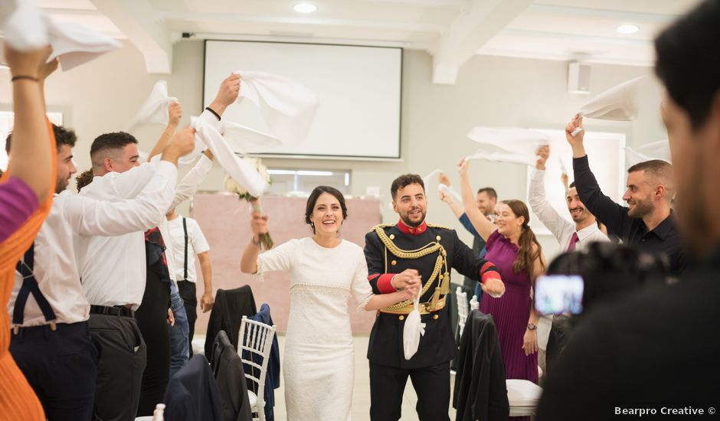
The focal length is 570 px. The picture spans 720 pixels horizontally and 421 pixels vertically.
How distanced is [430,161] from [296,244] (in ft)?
18.5

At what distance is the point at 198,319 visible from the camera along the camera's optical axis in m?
6.96

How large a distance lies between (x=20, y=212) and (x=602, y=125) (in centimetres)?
883

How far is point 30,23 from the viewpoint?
1158 millimetres

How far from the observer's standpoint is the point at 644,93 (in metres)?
9.19

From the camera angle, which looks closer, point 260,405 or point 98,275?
point 98,275

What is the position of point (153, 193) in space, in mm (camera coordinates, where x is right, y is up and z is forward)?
(-704, 59, 1945)

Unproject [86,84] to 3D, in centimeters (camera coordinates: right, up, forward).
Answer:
(-387, 178, 805)

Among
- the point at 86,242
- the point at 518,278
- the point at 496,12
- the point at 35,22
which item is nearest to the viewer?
the point at 35,22

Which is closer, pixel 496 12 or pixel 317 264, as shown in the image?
pixel 317 264

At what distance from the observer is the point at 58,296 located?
1872mm

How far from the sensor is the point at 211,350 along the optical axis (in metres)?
3.43

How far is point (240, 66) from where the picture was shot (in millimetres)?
7973

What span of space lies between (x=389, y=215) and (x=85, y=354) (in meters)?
6.51

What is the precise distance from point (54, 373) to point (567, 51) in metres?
8.13

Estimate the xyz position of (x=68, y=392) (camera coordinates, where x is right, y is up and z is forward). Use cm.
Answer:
(-96, -60, 188)

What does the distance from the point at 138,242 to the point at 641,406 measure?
2.30m

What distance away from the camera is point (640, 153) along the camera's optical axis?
3621mm

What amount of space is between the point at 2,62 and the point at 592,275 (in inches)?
59.2

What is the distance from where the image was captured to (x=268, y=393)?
335 centimetres

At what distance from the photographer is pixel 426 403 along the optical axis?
3.04 m

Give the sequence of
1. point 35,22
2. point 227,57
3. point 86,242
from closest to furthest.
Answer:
point 35,22
point 86,242
point 227,57

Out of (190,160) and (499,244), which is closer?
(190,160)
